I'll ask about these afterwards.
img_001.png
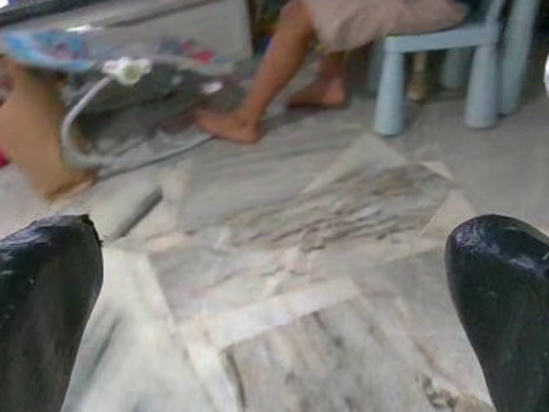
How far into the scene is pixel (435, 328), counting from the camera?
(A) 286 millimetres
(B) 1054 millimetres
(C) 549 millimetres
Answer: (B) 1054 millimetres
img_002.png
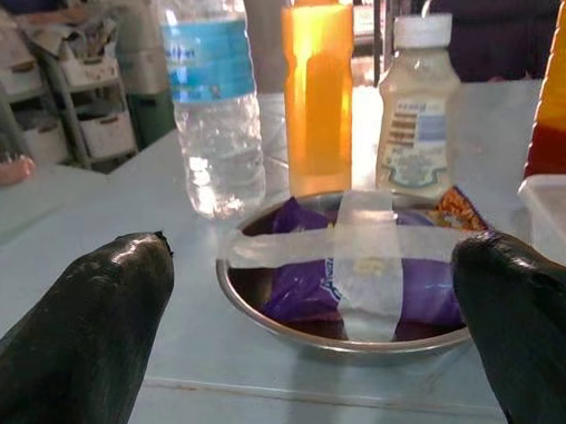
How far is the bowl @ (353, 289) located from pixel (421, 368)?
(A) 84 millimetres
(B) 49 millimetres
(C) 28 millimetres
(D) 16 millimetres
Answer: (B) 49 millimetres
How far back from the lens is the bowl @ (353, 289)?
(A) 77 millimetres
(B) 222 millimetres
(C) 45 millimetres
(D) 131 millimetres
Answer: (B) 222 millimetres
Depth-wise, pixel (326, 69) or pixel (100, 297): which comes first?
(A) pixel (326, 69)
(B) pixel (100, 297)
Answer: (B) pixel (100, 297)
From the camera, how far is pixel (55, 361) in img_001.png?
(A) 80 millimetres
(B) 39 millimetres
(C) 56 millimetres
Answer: (A) 80 millimetres
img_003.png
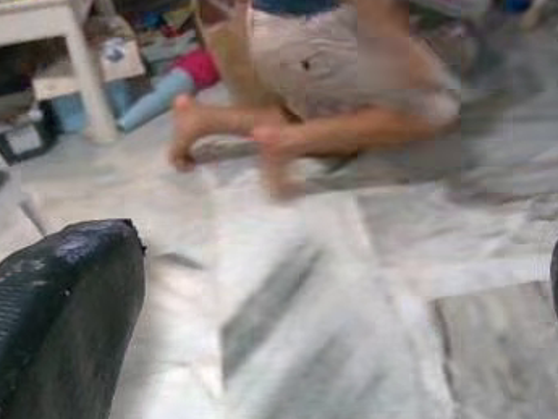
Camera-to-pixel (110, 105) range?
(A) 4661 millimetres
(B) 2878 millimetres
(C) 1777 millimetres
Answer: (C) 1777 millimetres
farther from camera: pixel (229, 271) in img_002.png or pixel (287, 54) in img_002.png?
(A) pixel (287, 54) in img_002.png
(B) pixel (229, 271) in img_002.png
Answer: (A) pixel (287, 54) in img_002.png
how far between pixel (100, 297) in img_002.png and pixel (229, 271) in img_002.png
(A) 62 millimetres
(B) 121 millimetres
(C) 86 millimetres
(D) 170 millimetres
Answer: (D) 170 millimetres
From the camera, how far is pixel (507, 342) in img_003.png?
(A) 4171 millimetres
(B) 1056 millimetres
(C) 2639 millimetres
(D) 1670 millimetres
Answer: (B) 1056 millimetres
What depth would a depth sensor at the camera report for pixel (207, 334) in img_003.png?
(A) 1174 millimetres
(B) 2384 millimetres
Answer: (A) 1174 millimetres
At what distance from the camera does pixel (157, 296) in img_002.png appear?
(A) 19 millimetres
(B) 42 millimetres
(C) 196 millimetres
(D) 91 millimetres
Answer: (D) 91 millimetres
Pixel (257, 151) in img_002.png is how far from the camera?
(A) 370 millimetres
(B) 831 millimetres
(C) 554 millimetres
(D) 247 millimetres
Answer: (A) 370 millimetres
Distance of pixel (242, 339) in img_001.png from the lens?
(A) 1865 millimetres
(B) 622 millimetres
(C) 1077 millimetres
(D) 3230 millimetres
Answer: (C) 1077 millimetres
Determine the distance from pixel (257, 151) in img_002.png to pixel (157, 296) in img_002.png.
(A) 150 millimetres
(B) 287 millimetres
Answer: (B) 287 millimetres
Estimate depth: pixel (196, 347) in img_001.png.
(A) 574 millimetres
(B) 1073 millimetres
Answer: (B) 1073 millimetres
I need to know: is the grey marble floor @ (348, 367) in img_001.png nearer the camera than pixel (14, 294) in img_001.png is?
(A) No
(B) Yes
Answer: (A) No
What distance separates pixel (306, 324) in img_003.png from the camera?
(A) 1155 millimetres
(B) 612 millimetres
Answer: (A) 1155 millimetres
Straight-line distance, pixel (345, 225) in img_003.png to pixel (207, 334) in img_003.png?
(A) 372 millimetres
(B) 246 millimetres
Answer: (A) 372 millimetres
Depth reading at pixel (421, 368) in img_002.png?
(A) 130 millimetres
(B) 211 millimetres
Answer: (B) 211 millimetres
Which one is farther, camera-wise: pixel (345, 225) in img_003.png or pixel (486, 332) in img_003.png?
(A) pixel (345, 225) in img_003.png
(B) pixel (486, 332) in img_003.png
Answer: (A) pixel (345, 225) in img_003.png
